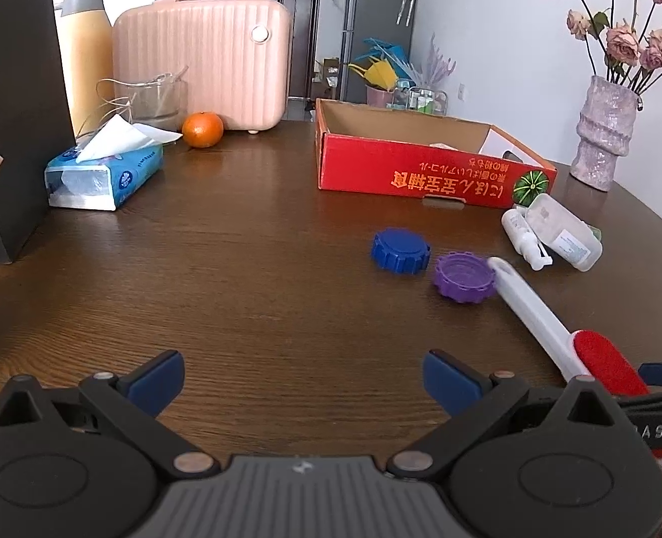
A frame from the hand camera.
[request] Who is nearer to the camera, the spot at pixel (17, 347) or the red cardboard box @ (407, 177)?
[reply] The spot at pixel (17, 347).
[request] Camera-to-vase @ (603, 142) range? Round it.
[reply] Approx. 60 cm.
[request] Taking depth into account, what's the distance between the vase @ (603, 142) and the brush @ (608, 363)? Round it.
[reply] Approx. 64 cm.
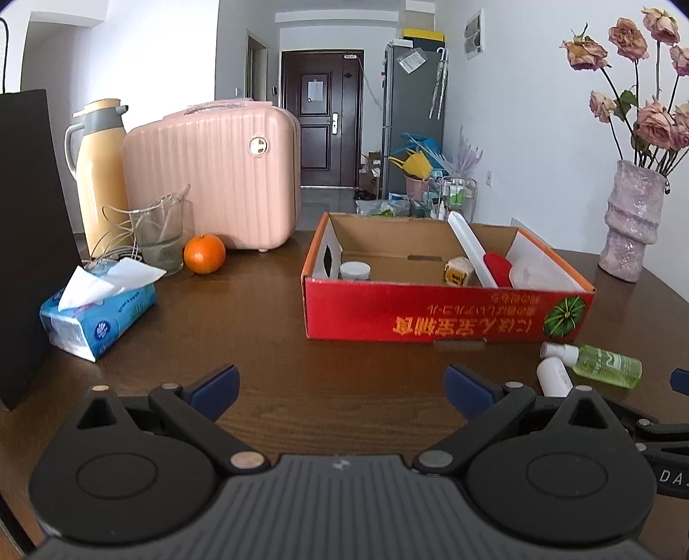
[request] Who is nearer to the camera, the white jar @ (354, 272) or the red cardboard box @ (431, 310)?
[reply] The red cardboard box.
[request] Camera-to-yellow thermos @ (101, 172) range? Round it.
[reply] Approx. 44 cm.
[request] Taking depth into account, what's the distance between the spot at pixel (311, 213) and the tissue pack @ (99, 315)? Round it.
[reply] Approx. 335 cm.
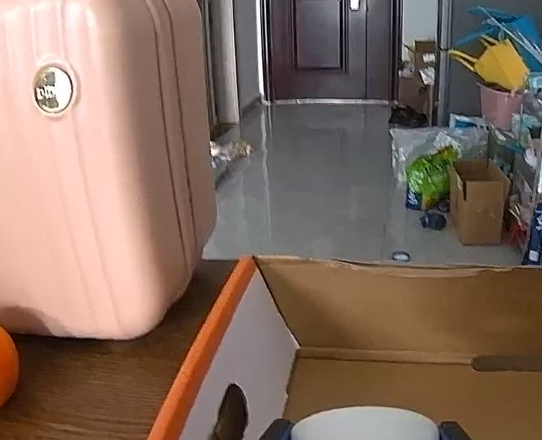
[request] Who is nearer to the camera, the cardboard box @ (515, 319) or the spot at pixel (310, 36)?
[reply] The cardboard box @ (515, 319).
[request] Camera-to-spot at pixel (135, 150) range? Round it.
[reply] Approx. 29 cm.
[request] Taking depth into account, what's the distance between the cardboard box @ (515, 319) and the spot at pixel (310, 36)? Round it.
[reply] Approx. 446 cm.
